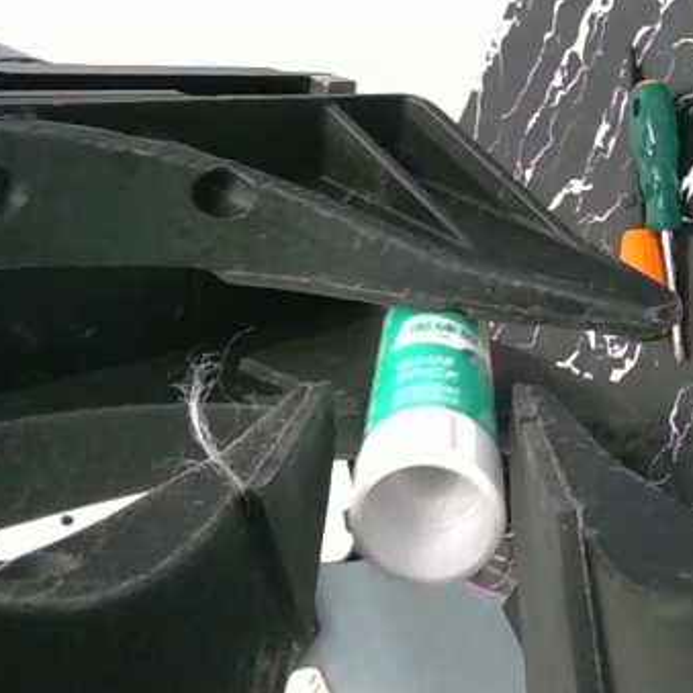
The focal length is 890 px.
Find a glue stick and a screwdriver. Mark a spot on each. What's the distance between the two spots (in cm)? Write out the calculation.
Glue stick: pixel (428, 473), depth ≈ 13.3 cm
Screwdriver: pixel (651, 99), depth ≈ 50.7 cm
Gap in the image plane ≈ 18.0 cm
Depth gap = 50.7 − 13.3 = 37.4 cm
Distance = √(gap in the image plane² + depth gap²) = √(18.0² + 37.4²) = 41.5 cm
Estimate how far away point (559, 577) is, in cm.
8.5
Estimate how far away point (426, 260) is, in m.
0.149
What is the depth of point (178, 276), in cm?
17.1
